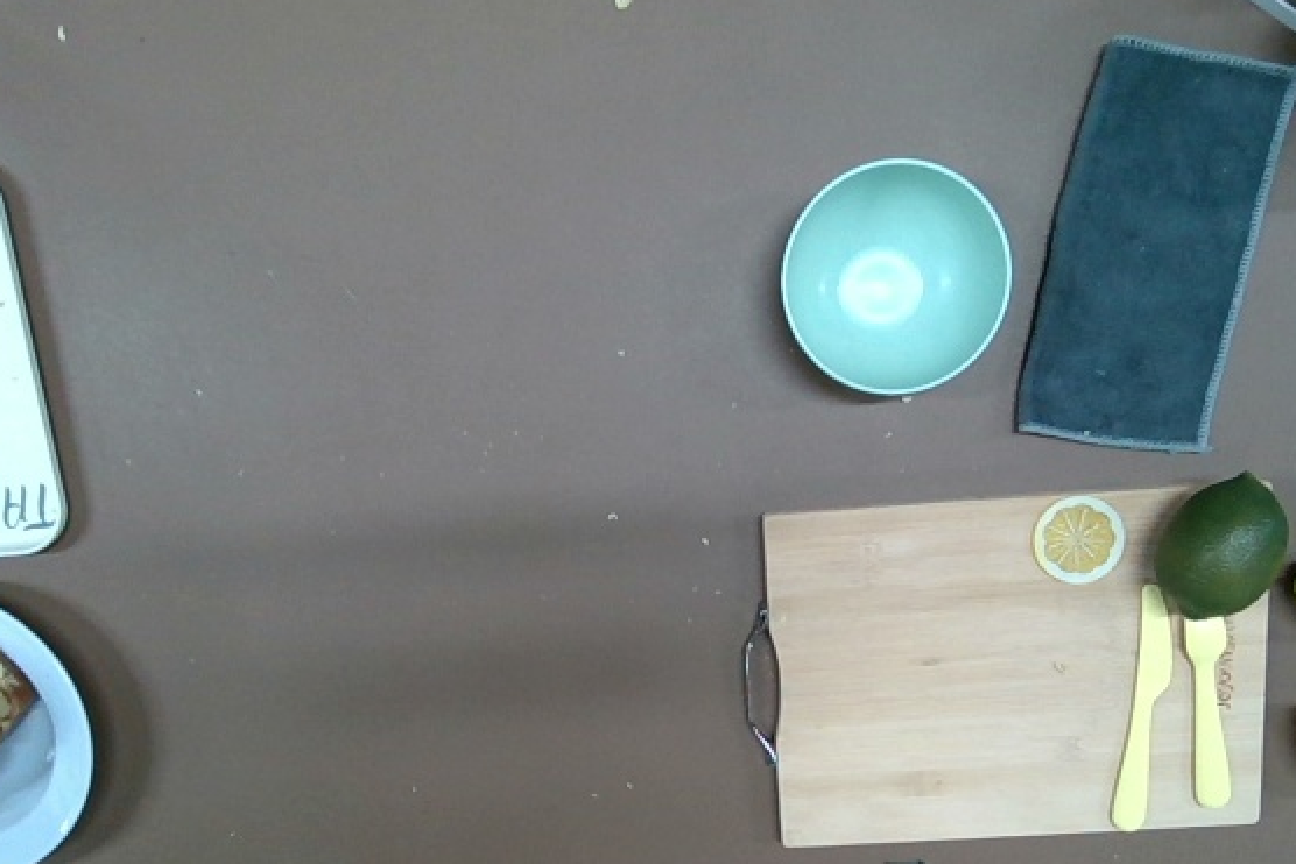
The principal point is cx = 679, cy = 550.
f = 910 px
Taking the camera as the origin, where is the lemon slice? Express it as x, y, z in centimeters along x right, y down, z forward.
(26.2, -1.1, 58.7)
